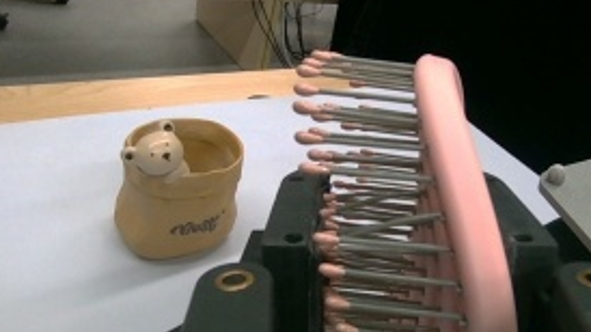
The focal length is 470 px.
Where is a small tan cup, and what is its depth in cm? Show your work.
Pixel: (177, 214)
Endpoints: (124, 183), (234, 195)
Size in the image = √((234 - 124)² + (195 - 183)²) = 111 px
True size ≈ 7.1 cm
Depth = focal length · true size / size in the image = 470 · 7.1 / 111 = 30.1 cm
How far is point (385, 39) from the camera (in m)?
1.628
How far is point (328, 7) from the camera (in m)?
2.115
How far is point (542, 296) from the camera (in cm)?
7.7
